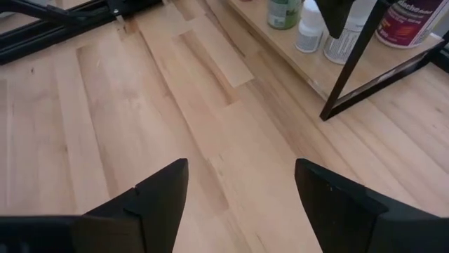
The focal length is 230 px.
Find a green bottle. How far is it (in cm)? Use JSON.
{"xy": [285, 20], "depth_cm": 35.0}
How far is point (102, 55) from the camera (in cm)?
45.0
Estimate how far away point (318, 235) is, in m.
0.087
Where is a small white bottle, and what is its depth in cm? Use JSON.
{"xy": [311, 27], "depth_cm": 30.2}
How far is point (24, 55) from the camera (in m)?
0.473
